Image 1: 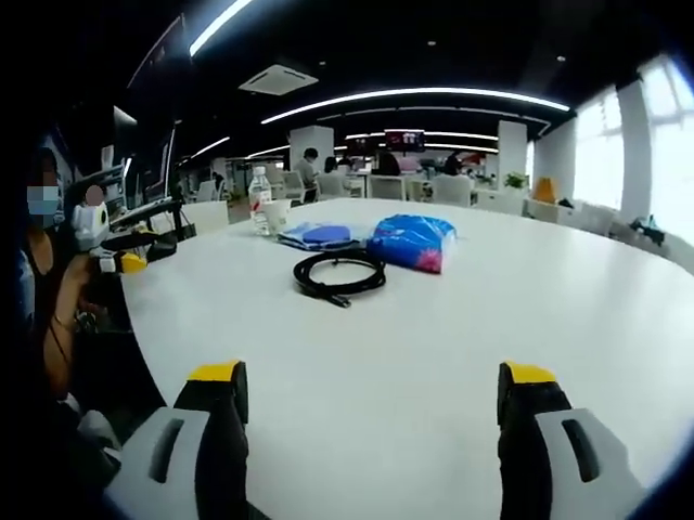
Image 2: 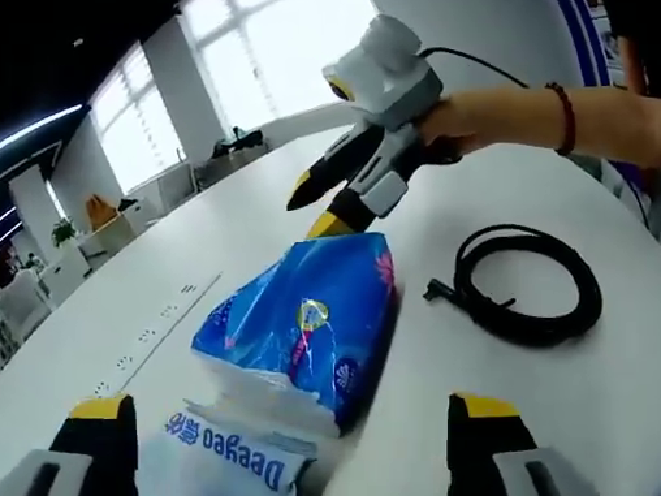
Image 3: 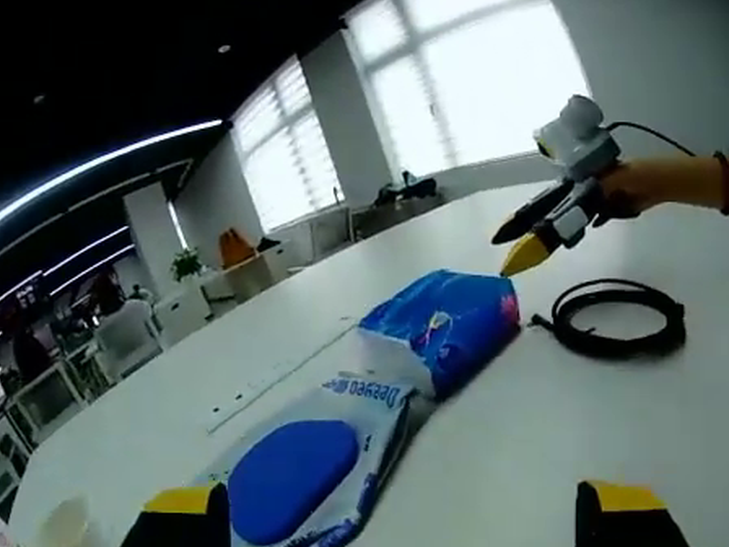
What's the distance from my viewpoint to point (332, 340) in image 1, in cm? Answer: Roughly 20.3 centimetres
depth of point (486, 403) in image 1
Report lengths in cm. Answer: Roughly 12.8 centimetres
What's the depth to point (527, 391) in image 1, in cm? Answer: Roughly 6.2 centimetres
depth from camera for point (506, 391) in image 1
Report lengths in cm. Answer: Roughly 7.1 centimetres
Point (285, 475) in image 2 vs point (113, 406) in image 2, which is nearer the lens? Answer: Point (113, 406) in image 2
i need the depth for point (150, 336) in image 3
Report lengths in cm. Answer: Roughly 215.9 centimetres
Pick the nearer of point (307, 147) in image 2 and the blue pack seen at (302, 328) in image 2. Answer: The blue pack seen at (302, 328) in image 2
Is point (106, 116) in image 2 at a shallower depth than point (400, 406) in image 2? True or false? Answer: False
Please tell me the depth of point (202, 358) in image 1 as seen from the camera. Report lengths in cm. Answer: Roughly 16.1 centimetres
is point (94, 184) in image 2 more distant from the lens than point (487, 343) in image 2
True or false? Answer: True
